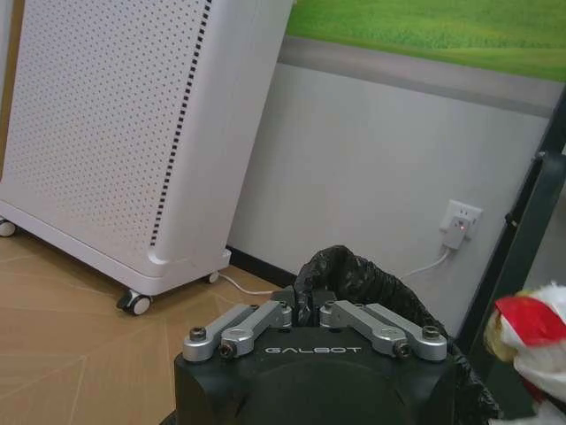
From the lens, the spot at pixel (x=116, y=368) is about 606mm away.
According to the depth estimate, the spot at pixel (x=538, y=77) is 843mm from the camera.
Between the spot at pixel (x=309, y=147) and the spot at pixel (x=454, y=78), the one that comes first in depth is the spot at pixel (x=454, y=78).
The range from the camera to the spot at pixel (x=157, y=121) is 700mm.
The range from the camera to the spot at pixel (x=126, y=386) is 575mm.
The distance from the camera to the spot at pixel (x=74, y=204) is 808mm.
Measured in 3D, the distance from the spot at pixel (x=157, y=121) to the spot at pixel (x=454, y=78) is 754mm.
